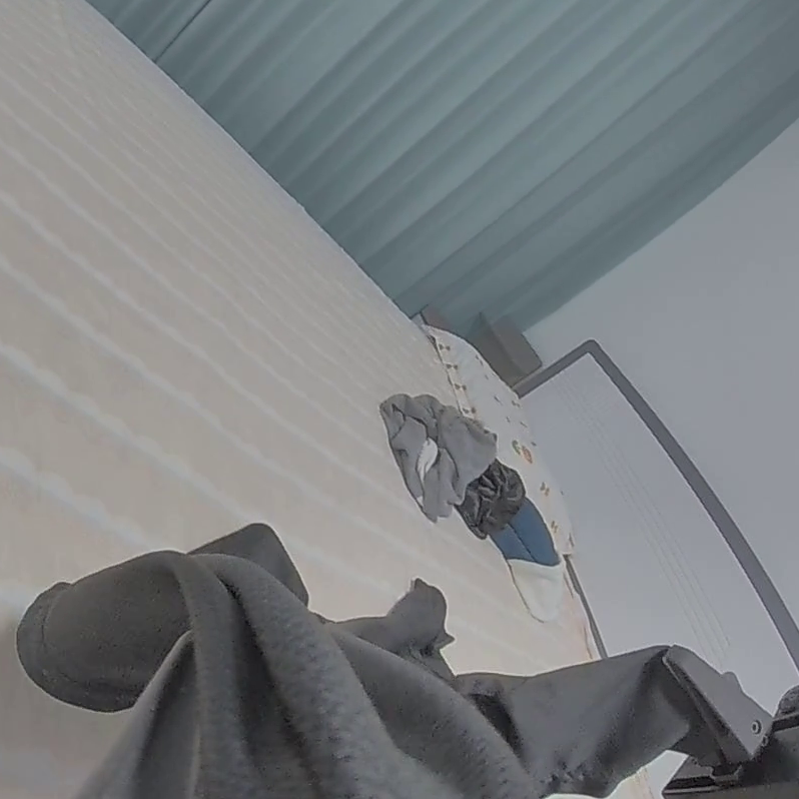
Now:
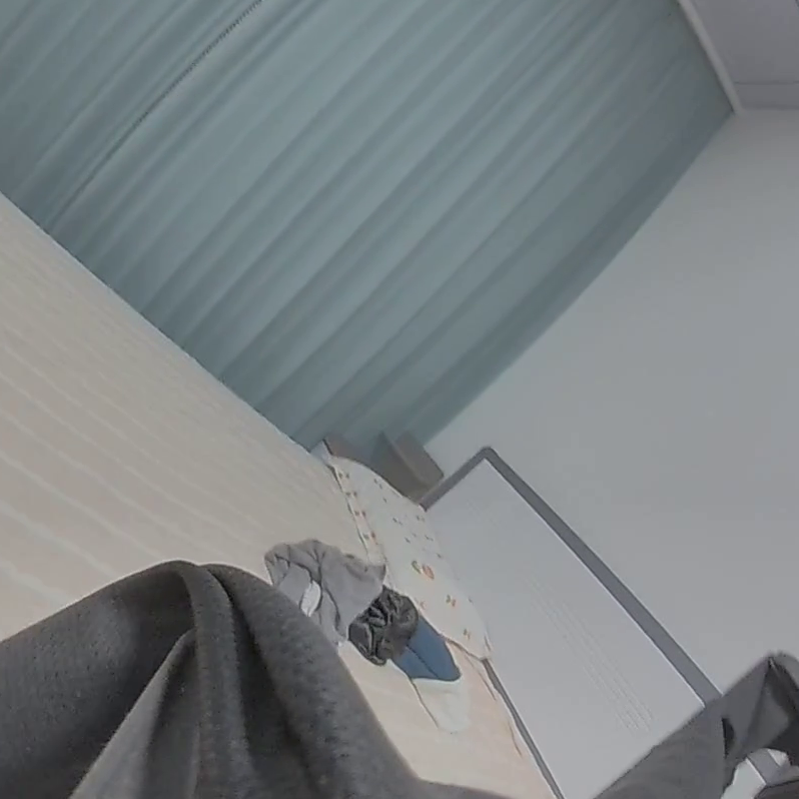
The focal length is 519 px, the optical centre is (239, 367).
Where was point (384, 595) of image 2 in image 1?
[495, 466]
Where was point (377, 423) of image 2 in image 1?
[478, 301]
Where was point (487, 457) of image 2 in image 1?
[590, 351]
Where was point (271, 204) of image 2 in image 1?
[393, 52]
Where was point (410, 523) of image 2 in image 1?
[507, 405]
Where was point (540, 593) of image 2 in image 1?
[631, 496]
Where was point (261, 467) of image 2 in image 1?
[370, 321]
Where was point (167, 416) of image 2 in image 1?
[282, 252]
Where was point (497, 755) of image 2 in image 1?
[573, 655]
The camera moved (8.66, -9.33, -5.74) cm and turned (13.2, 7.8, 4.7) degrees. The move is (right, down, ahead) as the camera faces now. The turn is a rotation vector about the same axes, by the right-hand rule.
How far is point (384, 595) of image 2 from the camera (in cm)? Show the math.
Match in image 1: (495, 466)
Lens distortion: too large to triangulate
Depth ≈ 93.0 cm
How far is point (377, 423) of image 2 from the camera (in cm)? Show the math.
Match in image 1: (478, 301)
Lens distortion: too large to triangulate
Depth ≈ 207.5 cm
